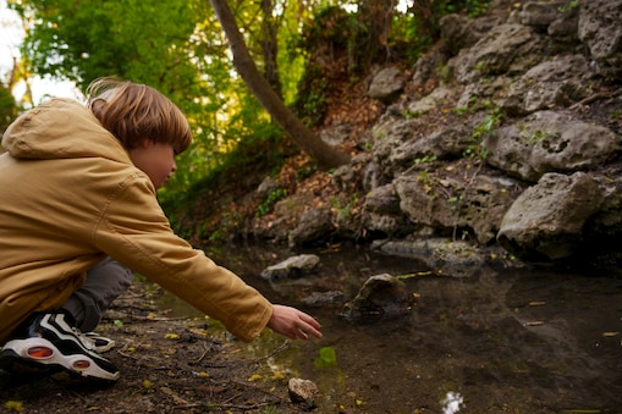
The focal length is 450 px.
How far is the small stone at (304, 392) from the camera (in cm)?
199.3
